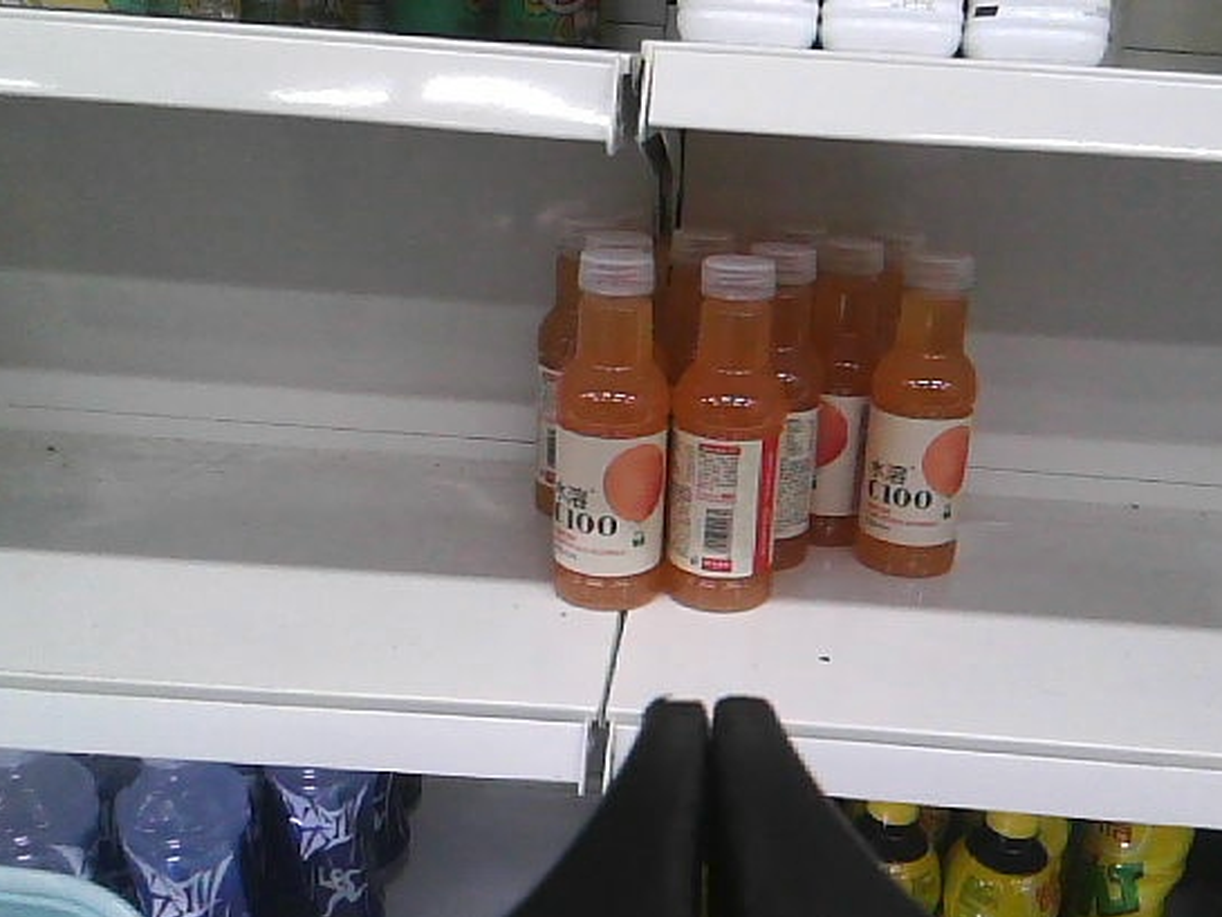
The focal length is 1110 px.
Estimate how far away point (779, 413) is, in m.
0.607
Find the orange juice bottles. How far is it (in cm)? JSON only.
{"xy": [720, 438], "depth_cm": 59.5}
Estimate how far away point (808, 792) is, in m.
0.096
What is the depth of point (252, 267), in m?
0.803
